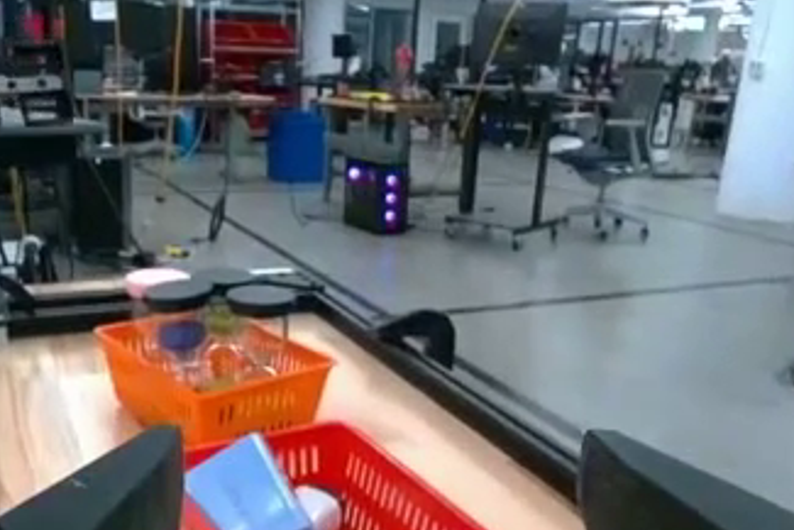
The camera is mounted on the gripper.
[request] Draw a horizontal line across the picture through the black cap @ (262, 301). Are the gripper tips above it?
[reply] nope
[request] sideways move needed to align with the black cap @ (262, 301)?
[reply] 1.7 inches to the left
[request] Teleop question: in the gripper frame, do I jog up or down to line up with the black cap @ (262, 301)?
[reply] down
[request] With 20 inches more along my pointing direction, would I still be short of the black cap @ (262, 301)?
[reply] nope
